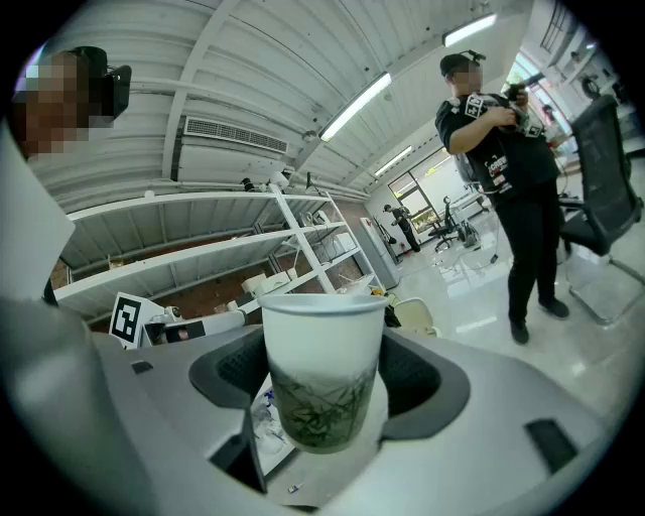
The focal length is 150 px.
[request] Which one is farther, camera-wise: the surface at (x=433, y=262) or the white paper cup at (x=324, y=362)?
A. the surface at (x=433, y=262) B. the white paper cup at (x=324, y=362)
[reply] A.
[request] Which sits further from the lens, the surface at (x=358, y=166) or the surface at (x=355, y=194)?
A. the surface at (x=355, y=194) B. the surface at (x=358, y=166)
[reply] A.
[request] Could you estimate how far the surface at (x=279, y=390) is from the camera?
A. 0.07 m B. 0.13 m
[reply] A.
